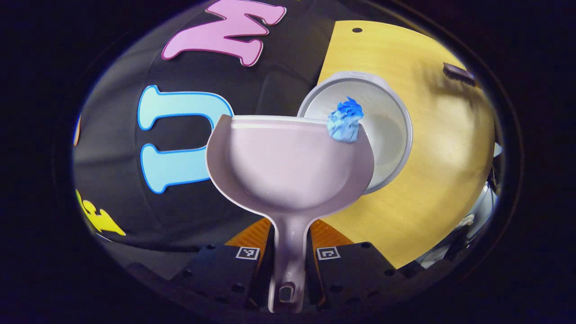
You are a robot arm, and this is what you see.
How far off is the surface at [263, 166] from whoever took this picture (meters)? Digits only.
0.167
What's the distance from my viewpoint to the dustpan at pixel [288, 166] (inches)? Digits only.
6.6
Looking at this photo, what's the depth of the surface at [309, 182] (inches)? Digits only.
6.4
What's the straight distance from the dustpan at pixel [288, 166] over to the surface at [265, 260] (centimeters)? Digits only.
11.9
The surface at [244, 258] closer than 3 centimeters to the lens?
No
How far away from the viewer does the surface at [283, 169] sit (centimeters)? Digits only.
16.7
